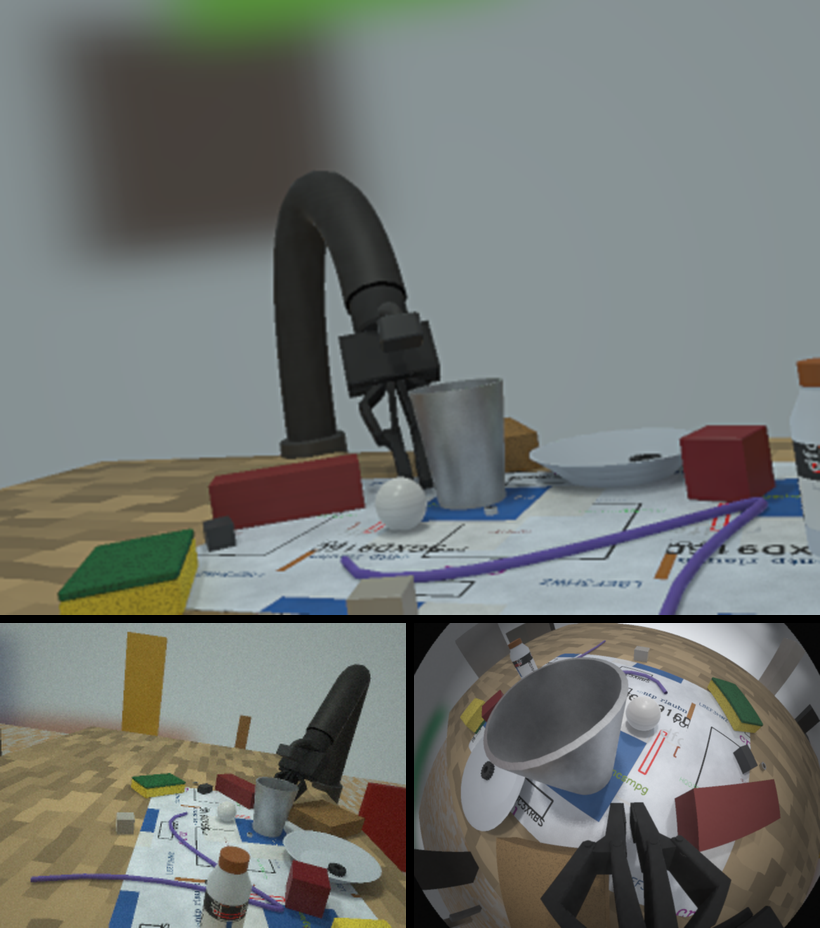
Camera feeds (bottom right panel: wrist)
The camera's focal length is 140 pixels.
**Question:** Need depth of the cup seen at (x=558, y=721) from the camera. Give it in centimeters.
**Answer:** 11.0 cm

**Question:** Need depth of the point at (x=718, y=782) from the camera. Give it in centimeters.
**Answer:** 13.7 cm

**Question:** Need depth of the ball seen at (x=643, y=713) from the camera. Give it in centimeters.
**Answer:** 12.8 cm

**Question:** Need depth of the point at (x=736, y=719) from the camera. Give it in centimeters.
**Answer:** 15.0 cm

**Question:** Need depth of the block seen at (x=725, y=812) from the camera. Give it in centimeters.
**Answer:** 8.6 cm

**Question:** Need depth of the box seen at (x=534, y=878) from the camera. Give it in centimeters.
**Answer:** 7.9 cm

